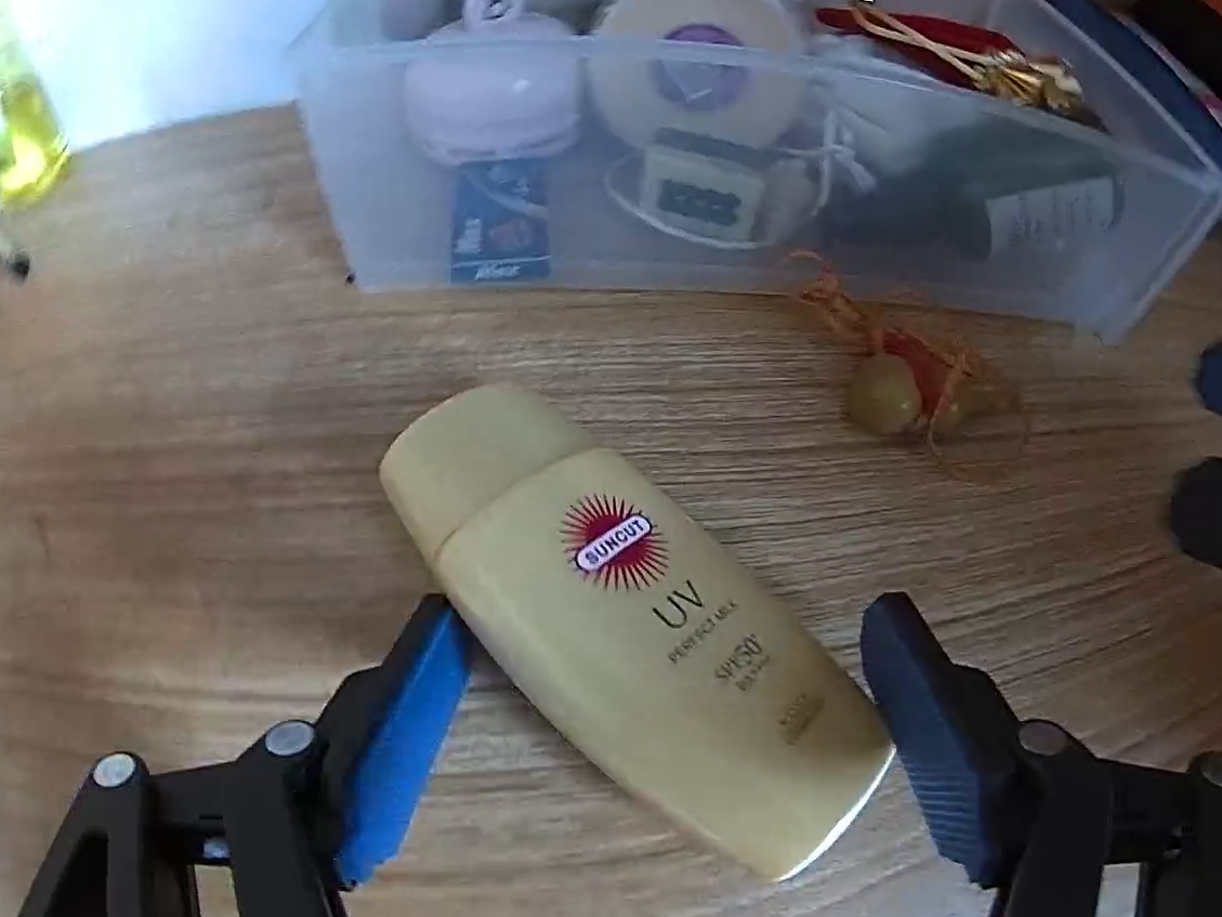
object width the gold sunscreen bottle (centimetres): 4.1
